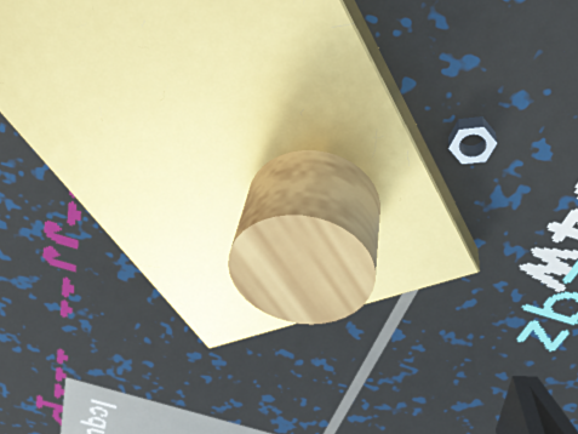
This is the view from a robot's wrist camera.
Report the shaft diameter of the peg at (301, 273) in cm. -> 3
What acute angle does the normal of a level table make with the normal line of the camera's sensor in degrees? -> 40
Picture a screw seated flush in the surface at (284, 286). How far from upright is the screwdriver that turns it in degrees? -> 0
